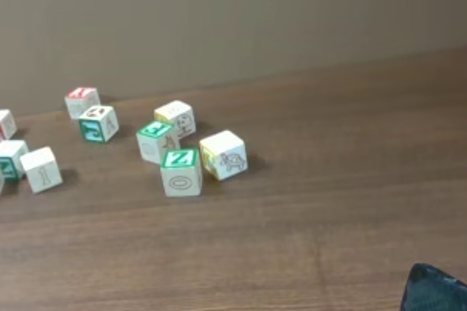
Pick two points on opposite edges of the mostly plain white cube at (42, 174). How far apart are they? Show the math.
True size ≈ 3.7 cm
Edge pixels: (35, 151), (47, 188)
Size in the image = sqrt((47 - 35)^2 + (188 - 151)^2) = 39 px
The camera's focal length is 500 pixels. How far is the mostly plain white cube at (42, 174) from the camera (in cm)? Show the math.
Depth = focal length * true size / size in the image = 500 * 3.7 / 39 = 47.4 cm
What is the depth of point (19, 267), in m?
0.390
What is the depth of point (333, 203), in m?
0.388
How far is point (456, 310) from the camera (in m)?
0.078
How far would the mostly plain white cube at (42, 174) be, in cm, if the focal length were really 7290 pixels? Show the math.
Depth = focal length * true size / size in the image = 7290 * 3.7 / 39 = 691.6 cm
